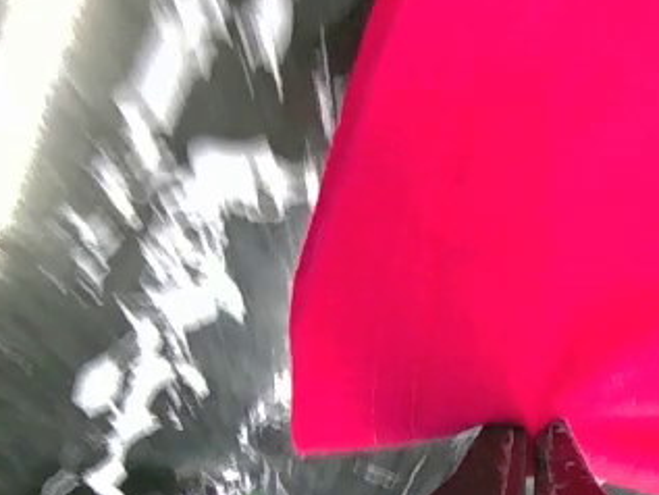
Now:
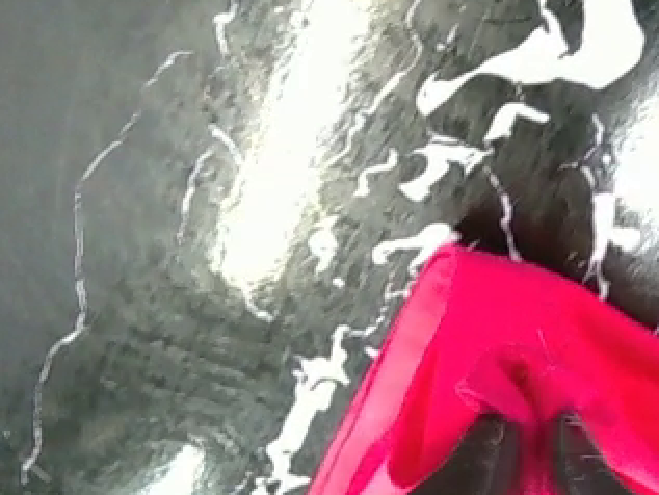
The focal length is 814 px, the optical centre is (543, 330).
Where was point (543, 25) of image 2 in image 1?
out of view
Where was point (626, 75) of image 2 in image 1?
out of view
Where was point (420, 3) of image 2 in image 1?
out of view
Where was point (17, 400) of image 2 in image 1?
out of view
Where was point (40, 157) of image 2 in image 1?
out of view
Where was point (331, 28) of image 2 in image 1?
out of view
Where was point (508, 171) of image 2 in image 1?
out of view
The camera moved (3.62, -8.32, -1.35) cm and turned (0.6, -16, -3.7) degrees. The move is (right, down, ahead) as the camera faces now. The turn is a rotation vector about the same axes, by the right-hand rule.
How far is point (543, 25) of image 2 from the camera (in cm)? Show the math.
In image 1: out of view, so can't triangulate
Estimated depth ≈ 16.7 cm
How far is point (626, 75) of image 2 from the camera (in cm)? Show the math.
In image 1: out of view, so can't triangulate
Estimated depth ≈ 17.2 cm
